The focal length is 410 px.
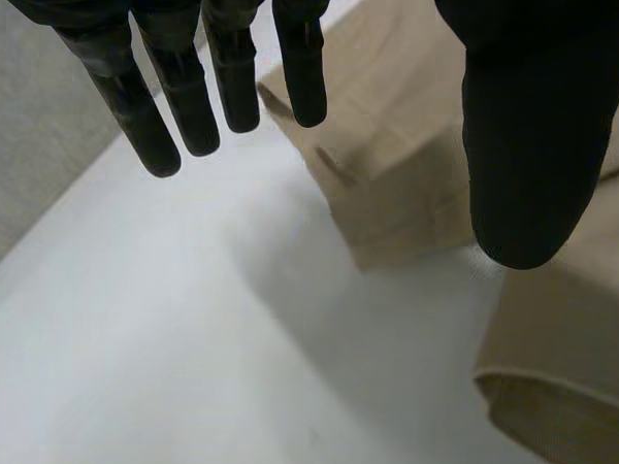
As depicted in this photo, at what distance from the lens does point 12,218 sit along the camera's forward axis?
0.574 m

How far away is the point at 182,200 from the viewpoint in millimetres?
393

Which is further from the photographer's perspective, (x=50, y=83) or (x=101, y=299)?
(x=50, y=83)

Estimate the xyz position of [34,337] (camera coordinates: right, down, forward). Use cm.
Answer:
(-27.1, 10.4, 39.2)

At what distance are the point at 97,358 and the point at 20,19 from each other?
44.1 cm

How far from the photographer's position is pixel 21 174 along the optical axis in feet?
1.828

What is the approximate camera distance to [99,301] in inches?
14.54

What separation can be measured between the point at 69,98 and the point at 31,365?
14.41 inches

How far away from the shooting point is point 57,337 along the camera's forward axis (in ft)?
1.216

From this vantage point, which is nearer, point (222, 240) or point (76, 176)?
point (222, 240)

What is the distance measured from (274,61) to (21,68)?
33.5 cm

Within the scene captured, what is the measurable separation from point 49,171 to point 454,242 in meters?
0.576

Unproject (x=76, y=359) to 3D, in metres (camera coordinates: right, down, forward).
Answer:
(-0.197, 0.108, 0.337)

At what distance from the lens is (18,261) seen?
54.4 centimetres

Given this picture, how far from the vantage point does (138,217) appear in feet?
1.379

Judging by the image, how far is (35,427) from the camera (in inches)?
12.35

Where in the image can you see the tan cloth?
(405, 178)
